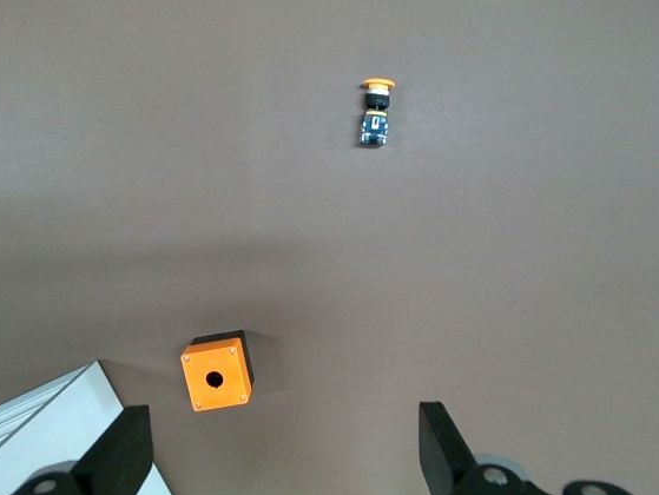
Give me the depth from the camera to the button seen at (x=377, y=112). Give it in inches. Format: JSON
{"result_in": 21.8}
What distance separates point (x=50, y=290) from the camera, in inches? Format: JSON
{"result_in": 24.0}
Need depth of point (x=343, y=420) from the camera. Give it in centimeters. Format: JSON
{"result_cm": 64.8}
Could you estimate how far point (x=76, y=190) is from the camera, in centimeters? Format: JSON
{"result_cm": 58.8}
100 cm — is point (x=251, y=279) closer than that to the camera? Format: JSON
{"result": true}
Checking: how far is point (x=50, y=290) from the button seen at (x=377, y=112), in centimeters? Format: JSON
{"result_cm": 49.7}
